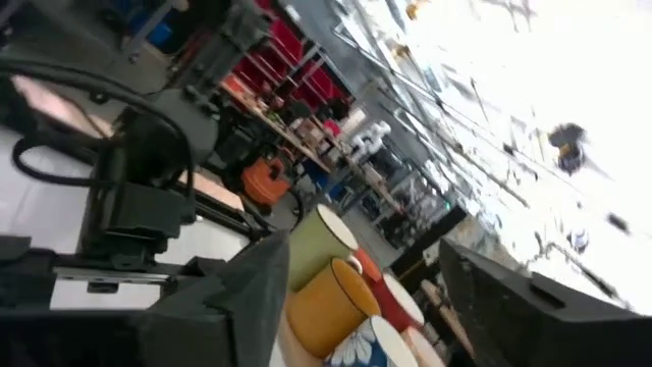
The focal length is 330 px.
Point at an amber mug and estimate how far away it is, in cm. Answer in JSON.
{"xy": [329, 307], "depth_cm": 41.2}
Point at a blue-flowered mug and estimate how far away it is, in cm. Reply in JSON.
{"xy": [374, 347], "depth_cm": 34.3}
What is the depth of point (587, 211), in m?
3.853
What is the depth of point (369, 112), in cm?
546.0
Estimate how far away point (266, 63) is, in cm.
439.0
